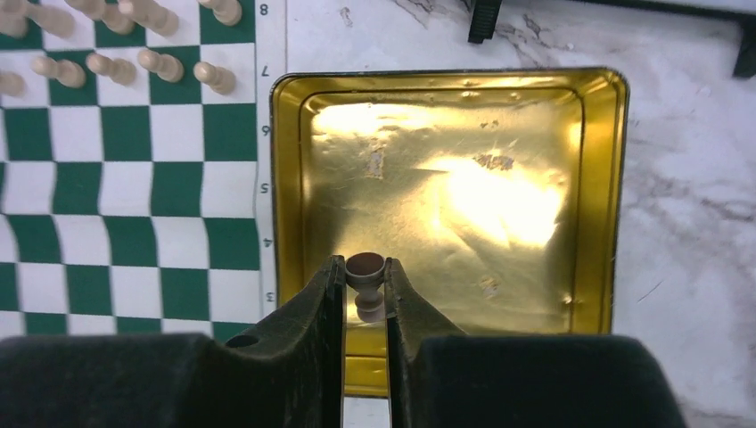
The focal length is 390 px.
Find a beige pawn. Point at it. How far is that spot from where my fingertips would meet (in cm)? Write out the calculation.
Where the fingertips would meet: pixel (366, 265), depth: about 14.9 cm
Beige pawn: pixel (211, 75), depth: about 22.6 cm
Forward = object depth - fingertip depth = 22.6 - 14.9 = 7.7 cm
Right of the fingertips: about -9.4 cm
Down from the fingertips: about -10.2 cm
Total distance = sqrt(forward^2 + right^2 + down^2) = sqrt(7.7^2 + (-9.4)^2 + (-10.2)^2) = 15.9 cm
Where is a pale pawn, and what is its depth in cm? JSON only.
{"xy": [117, 69], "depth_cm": 24.4}
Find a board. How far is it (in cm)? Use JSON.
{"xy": [137, 254], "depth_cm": 26.7}
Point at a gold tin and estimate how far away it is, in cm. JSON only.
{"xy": [447, 169], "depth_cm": 23.6}
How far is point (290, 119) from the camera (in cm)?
21.8
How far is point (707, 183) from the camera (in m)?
0.22
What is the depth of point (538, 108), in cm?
22.6
